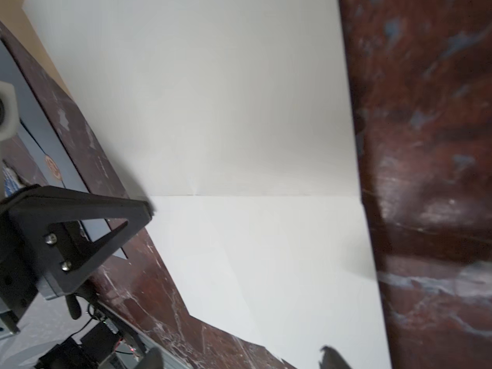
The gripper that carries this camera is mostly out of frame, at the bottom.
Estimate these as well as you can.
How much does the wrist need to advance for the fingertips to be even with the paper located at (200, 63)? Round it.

around 6 centimeters

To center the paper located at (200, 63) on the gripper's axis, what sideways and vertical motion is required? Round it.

left: 2 centimeters / up: 9 centimeters

